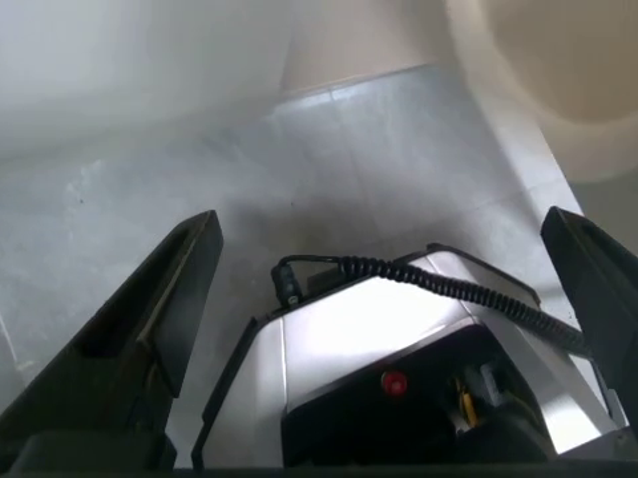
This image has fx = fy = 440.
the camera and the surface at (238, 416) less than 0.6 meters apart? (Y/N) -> Y
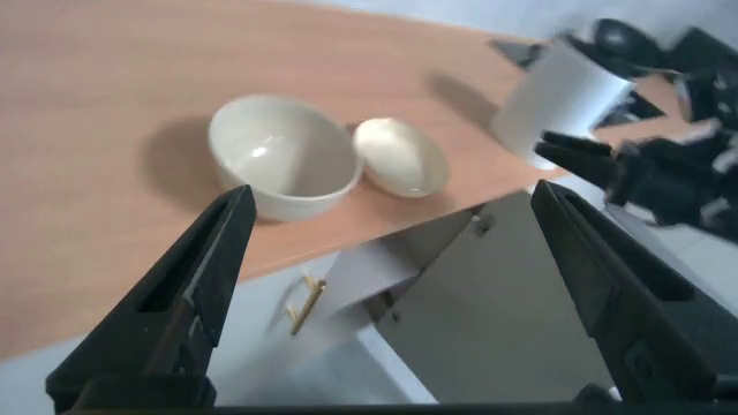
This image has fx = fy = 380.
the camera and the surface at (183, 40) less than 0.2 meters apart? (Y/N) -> N
